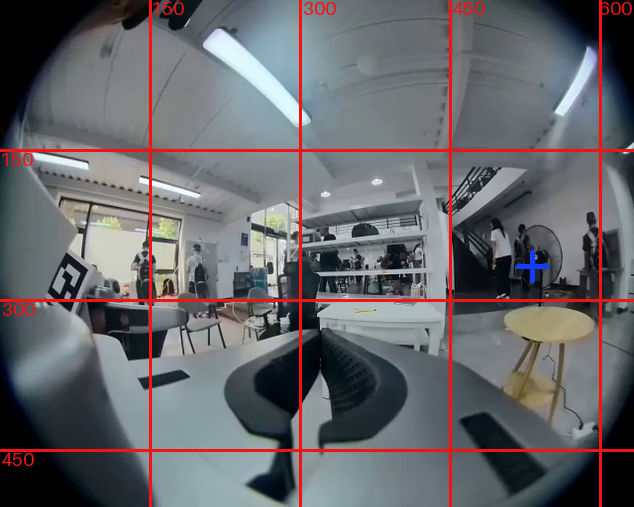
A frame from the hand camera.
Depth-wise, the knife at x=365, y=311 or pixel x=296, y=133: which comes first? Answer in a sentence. Of the knife at x=365, y=311 and pixel x=296, y=133, the lower depth value goes to the knife at x=365, y=311.
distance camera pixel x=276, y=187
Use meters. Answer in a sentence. In camera coordinates, pixel x=276, y=187 has a depth of 3.26 meters.
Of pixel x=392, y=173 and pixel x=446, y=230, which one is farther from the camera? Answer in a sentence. Measured from the camera, the farther of pixel x=446, y=230 and pixel x=392, y=173 is pixel x=446, y=230.
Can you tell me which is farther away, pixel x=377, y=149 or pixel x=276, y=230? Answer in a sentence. Between pixel x=377, y=149 and pixel x=276, y=230, the greater distance from the camera belongs to pixel x=276, y=230.
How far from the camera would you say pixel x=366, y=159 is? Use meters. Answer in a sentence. The distance between the lens and pixel x=366, y=159 is 2.38 meters.
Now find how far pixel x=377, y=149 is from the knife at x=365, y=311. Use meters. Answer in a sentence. Pixel x=377, y=149 lies at a distance from the knife at x=365, y=311 of about 2.51 meters.
